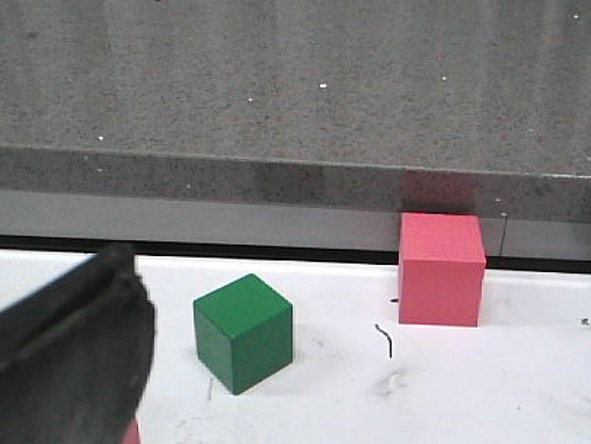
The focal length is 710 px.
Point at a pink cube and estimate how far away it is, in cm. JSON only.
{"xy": [441, 255], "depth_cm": 51.1}
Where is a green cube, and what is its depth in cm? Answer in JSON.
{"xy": [243, 329], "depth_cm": 44.8}
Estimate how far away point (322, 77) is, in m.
0.702
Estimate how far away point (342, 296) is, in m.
0.556
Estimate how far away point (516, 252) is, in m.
0.593
